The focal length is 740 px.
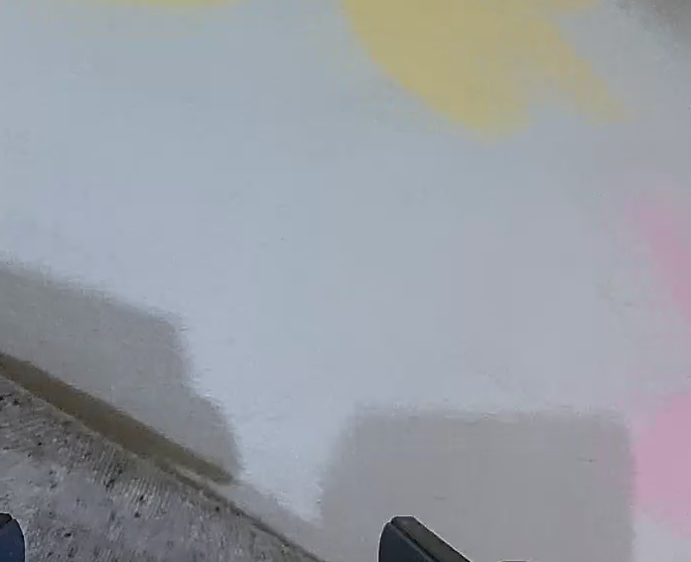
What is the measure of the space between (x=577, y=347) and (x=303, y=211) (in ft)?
0.379

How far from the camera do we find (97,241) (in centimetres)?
18.8

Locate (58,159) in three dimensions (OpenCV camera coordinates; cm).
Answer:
(-7.7, -3.5, 19.0)

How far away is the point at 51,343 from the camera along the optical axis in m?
0.171

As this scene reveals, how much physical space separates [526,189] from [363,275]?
92 mm

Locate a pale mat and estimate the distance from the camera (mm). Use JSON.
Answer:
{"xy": [173, 125], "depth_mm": 211}

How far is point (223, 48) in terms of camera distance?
0.230 m

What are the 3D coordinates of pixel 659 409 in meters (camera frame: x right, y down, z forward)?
(0.130, 0.048, 0.279)

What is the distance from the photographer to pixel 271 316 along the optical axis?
0.669 feet

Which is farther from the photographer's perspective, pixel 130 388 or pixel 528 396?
pixel 528 396

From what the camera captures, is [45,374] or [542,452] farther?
[542,452]

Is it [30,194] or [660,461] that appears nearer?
[30,194]

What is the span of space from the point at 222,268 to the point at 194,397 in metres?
0.039

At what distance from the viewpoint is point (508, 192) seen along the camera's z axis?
274 millimetres

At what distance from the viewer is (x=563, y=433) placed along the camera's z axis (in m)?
0.245

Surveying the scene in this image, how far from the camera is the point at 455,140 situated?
0.884ft

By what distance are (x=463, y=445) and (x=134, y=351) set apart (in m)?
0.102

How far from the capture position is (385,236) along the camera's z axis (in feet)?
0.775
